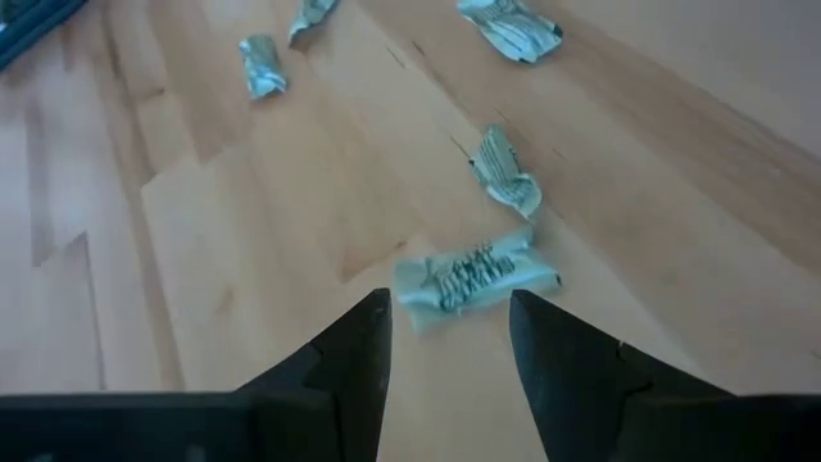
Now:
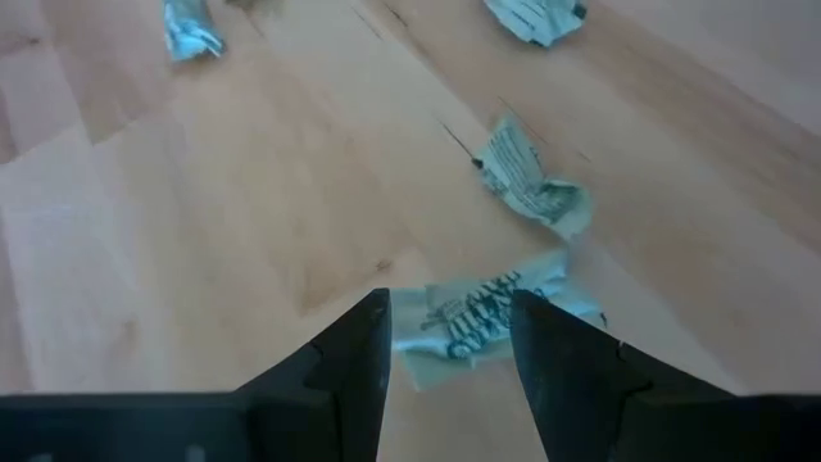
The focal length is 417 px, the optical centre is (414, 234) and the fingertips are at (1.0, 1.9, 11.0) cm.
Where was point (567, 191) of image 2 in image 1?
[528, 183]
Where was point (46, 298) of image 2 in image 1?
[178, 275]
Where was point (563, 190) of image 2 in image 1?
[526, 182]
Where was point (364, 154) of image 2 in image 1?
[389, 162]
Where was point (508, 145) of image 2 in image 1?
[493, 148]
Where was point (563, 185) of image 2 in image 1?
[525, 178]
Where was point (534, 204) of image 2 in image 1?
[506, 194]
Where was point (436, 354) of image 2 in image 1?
[431, 306]
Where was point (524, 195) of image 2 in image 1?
[499, 187]
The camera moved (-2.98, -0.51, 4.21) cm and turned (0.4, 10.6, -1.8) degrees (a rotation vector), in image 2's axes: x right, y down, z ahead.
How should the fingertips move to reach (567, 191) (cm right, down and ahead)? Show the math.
In image 1: (528, 183)
Lens distortion: small
Without the rotation = (528, 183) rotated by (-0.4, -10.6, 1.8) degrees = (450, 190)
Shift in x = 450 − 567 = -117 px
Pixels from centre = 450 − 414 = 36 px
Depth = (focal length × move right − pixels from centre × move ahead) ÷ shift = (417 × (-2.98) − 36 × 4.21) ÷ (-117) = (-1242.66 − 151.56) ÷ (-117) = -1394.22 ÷ (-117) = 11.9 cm
Right of the camera = (x − centre x) × depth ÷ focal length = (567 − 414) × 11.9 ÷ 417 = 4.4 cm
Down from the camera = (y − centre y) × depth ÷ focal length = (191 − 234) × 11.9 ÷ 417 = -1.2 cm
From the fingertips = (right, down, depth) − fingertips = (4.4, -1.2, 11.9) − (1.0, 1.9, 11.0) = (3.4, -3.1, 0.9) cm
Would the fingertips close on that exact spot? no
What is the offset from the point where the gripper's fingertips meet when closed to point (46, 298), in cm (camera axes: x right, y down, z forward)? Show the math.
In image 1: (178, 275)
Lens distortion: small
Without the rotation = (178, 275) rotated by (-0.4, -10.6, 1.8) degrees = (61, 274)
Shift in y = 274 − 298 = -24 px
Pixels from centre = 274 − 234 = 40 px
Depth = (focal length × move down − pixels from centre × move ahead) ÷ shift = (417 × (-0.51) − 40 × 4.21) ÷ (-24) = (-212.67 − 168.4) ÷ (-24) = -381.07 ÷ (-24) = 15.9 cm
Right of the camera ≈ -14.2 cm
Down from the camera ≈ 2.5 cm
From the fingertips = (right, down, depth) − fingertips = (-14.2, 2.5, 15.9) − (1.0, 1.9, 11.0) = (-15.2, 0.6, 4.9) cm
Would the fingertips close on that exact spot? no
